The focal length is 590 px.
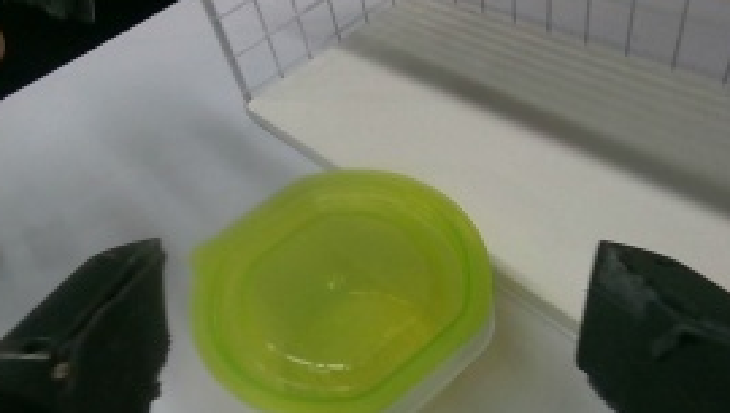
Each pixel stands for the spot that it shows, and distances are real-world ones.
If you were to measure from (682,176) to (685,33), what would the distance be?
0.395 ft

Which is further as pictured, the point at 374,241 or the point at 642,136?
the point at 642,136

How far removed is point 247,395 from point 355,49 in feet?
0.90

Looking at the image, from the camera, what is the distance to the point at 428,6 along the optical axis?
1.358 ft

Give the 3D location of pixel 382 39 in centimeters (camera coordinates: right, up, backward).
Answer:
(1.1, 11.0, -39.9)

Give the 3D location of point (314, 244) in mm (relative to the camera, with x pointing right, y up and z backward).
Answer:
(-20, -15, -229)

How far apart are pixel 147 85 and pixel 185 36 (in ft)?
0.22

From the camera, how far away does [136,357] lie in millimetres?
80

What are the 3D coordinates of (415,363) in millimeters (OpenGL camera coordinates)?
(15, -47, -174)

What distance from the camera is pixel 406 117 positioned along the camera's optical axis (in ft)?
1.10

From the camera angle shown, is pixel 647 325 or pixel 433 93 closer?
pixel 647 325

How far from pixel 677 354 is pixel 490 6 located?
1.186 feet

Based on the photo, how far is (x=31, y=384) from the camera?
6.2 cm

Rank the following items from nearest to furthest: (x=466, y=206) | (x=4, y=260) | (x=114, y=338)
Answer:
(x=114, y=338) → (x=466, y=206) → (x=4, y=260)

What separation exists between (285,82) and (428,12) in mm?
109

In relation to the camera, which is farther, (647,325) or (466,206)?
(466,206)

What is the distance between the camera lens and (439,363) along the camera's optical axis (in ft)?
0.56

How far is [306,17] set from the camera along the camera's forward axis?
462 mm

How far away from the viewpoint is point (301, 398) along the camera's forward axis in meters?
0.17

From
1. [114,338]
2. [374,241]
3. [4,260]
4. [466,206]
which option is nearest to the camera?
[114,338]

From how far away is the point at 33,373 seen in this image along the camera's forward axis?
6.2 cm

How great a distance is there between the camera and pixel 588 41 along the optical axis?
0.35m

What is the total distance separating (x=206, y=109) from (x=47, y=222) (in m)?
0.13
